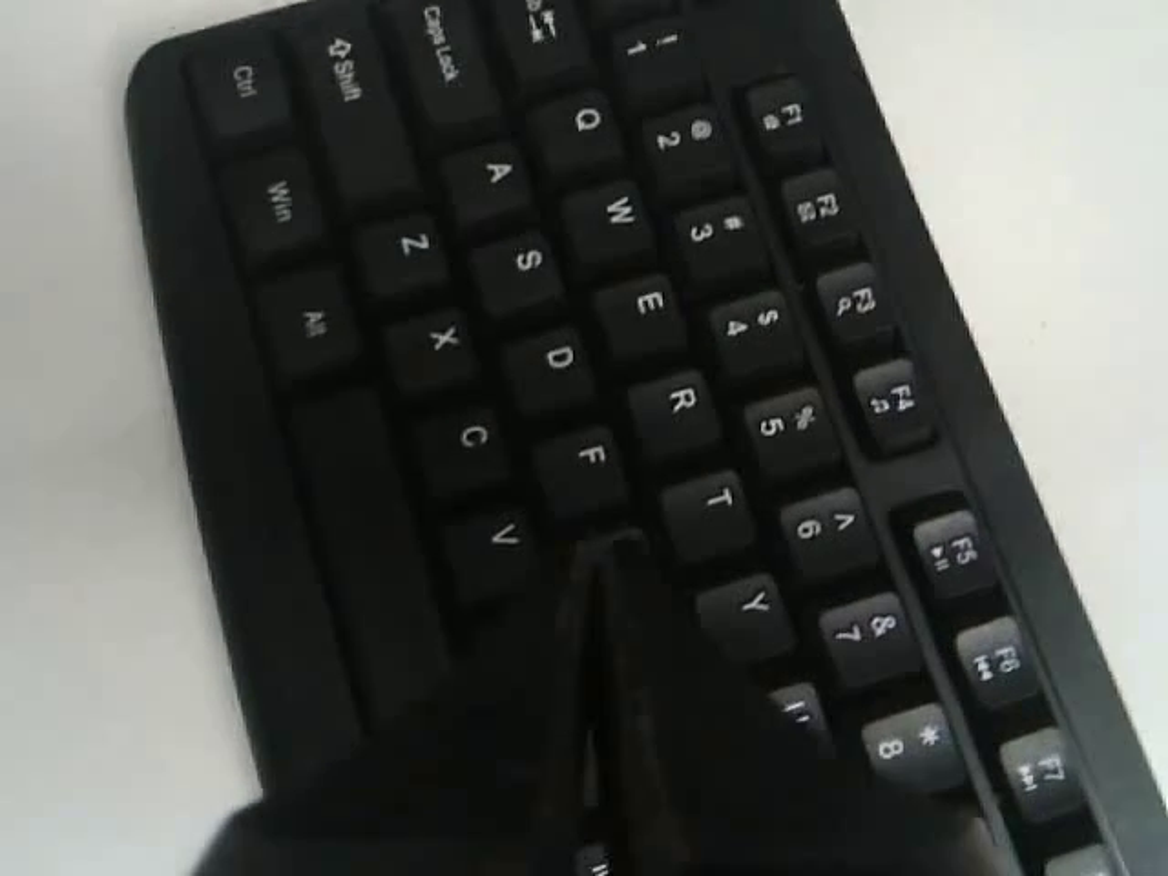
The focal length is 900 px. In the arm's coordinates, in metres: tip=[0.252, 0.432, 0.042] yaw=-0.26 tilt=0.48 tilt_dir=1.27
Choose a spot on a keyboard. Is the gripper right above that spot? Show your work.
Keyboard: pixel (524, 278)
Spot straight below the gripper: (584, 626)
Error right in the image ≈ -0.012 m
Error up in the image ≈ 0.061 m
Image right, in the arm's axes = (cos(yaw), sin(yaw)) = (cos(-0.26), sin(-0.26)) = (0.966, -0.257)
Image up, in the arm's axes = (-sin(yaw), cos(yaw)) = (0.257, 0.966)
Move = error right × image right + error up × image up = -0.012 × (0.966, -0.257) + 0.061 × (0.257, 0.966) = (0.004, 0.062) m
Target = tip + move = (0.252, 0.432) + (0.004, 0.062) = (0.256, 0.494) m
Length of the move = √(0.004² + 0.062²) = 0.062 m
Lined up (within 0.02 m)? 0.062 ≥ 0.02, so no
